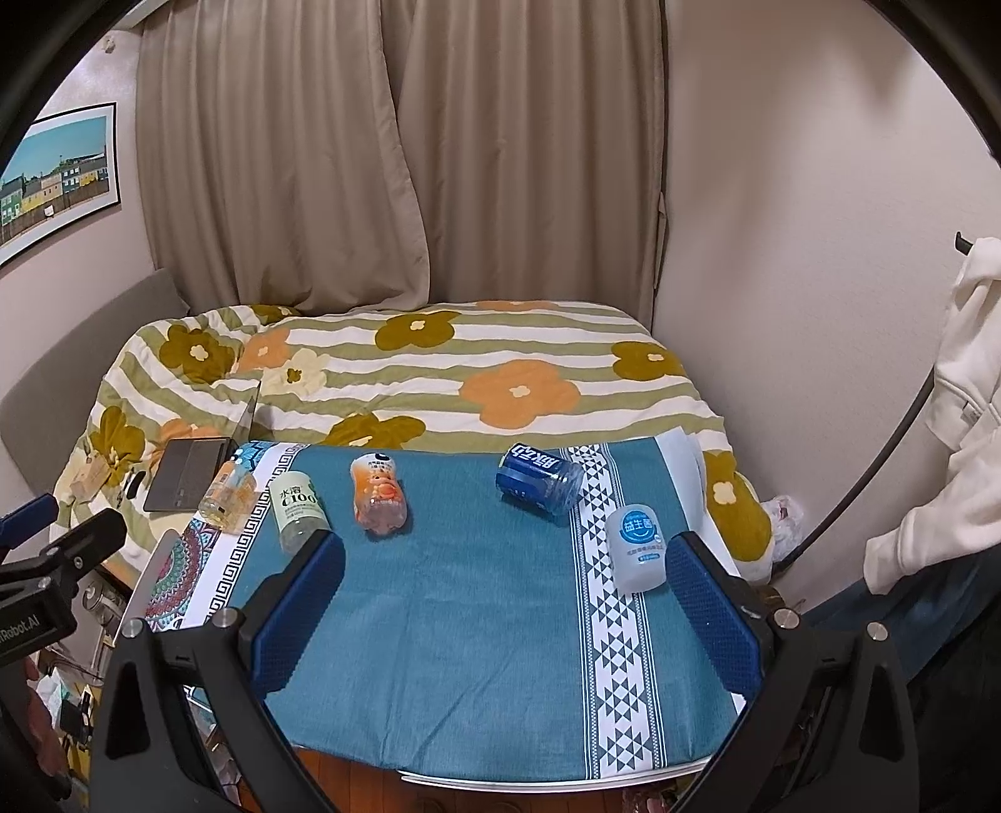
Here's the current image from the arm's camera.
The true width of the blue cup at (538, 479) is 0.067m.
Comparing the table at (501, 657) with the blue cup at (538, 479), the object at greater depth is the blue cup.
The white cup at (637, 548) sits 0.336m from the camera.
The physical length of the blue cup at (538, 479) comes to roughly 0.098m.
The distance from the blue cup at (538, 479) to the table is 0.193m.
